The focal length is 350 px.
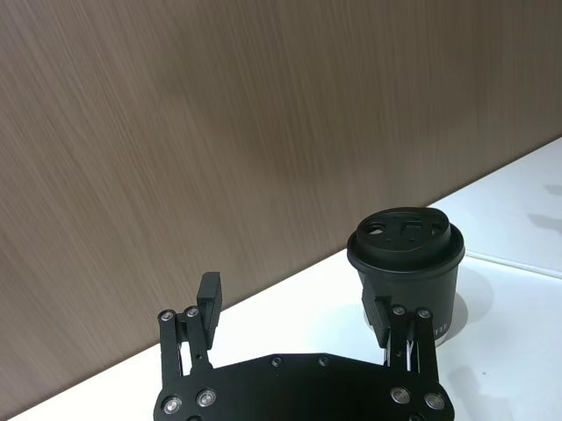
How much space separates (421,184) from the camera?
49.6 centimetres

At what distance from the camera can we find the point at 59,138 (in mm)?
296

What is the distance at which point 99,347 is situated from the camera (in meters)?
0.366

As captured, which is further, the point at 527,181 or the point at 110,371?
the point at 527,181

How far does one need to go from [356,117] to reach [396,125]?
0.064 m

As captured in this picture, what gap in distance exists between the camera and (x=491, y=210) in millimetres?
455

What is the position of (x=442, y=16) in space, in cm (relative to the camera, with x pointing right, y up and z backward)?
(20.1, 24.4, -42.5)

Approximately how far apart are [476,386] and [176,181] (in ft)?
1.027

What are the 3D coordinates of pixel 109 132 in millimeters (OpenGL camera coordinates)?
(-154, 72, -311)

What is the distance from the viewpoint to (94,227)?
0.329 meters

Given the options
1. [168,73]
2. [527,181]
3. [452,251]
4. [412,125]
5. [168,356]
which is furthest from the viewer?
[527,181]

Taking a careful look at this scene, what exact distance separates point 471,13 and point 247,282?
0.448 meters

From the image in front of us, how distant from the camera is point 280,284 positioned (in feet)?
1.427

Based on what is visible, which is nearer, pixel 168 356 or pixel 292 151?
pixel 168 356

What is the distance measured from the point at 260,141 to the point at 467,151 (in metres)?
0.334

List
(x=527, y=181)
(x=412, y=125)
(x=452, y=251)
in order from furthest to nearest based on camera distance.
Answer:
(x=527, y=181)
(x=412, y=125)
(x=452, y=251)

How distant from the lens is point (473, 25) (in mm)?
449

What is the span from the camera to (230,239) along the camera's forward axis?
394 millimetres

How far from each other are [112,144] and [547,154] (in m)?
0.635

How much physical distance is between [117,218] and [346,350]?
0.253 m

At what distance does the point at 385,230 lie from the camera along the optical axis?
0.280 metres

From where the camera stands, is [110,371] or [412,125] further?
[412,125]

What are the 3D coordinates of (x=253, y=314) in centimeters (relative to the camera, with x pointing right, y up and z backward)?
(-3.1, -11.8, -39.9)
